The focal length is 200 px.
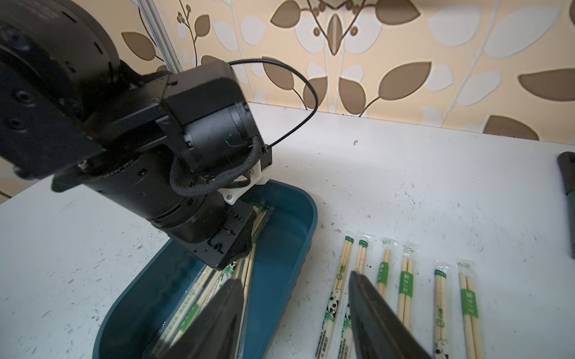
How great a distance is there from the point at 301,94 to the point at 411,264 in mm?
487

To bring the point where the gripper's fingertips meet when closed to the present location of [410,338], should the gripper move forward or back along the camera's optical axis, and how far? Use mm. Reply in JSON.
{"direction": "back", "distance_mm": 33}

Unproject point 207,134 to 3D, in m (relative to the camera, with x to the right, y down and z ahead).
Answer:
(-0.055, -0.025, 0.130)

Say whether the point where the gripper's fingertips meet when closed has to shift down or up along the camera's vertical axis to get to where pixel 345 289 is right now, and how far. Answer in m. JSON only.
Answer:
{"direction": "down", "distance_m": 0.084}

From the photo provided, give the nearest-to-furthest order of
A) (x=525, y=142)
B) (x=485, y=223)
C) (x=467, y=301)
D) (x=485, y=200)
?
(x=467, y=301)
(x=485, y=223)
(x=485, y=200)
(x=525, y=142)

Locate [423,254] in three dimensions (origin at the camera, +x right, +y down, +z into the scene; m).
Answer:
(0.180, 0.100, 0.275)

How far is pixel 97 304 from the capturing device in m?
0.275

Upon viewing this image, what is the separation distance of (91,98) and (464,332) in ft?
1.220

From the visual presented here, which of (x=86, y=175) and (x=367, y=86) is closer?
(x=86, y=175)

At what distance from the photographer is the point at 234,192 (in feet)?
0.724

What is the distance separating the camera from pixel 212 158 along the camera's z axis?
0.137 m

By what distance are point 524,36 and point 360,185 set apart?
37.0 cm

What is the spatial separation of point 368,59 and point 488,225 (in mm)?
382

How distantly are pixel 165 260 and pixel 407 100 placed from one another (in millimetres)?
567

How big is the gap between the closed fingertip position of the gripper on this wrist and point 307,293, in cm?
18.6

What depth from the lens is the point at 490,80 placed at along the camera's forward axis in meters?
0.401

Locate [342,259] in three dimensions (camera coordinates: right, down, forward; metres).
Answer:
(0.069, 0.107, 0.277)

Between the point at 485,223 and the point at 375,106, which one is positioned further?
the point at 375,106

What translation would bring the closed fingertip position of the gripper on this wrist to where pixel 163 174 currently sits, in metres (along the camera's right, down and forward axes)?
(-0.089, -0.052, 0.043)

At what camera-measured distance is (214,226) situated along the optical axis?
0.666 feet

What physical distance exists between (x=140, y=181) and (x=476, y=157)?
52.8 cm

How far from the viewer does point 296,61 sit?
0.543 meters

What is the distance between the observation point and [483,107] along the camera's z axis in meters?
0.432

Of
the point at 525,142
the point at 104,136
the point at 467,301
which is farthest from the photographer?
the point at 525,142

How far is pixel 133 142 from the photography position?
12.3cm

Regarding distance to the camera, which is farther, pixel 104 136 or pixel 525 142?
pixel 525 142

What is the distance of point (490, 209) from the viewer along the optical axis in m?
0.312
